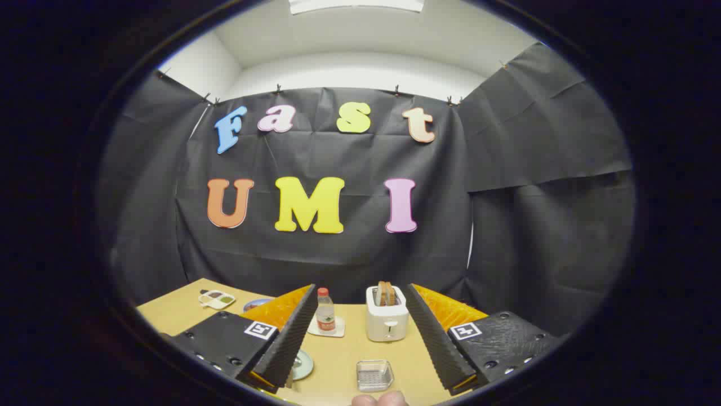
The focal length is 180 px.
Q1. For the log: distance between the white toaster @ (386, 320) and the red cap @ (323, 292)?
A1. The real-world distance between the white toaster @ (386, 320) and the red cap @ (323, 292) is approximately 19.4 cm.

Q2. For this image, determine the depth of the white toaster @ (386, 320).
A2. Along the camera's viewing axis, the white toaster @ (386, 320) is 38.7 cm out.

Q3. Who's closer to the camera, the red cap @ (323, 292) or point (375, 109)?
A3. Comparing the red cap @ (323, 292) and point (375, 109), the smaller distance from the camera belongs to the red cap @ (323, 292).

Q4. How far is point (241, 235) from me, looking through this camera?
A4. By my estimate, point (241, 235) is 76.1 cm from the camera.

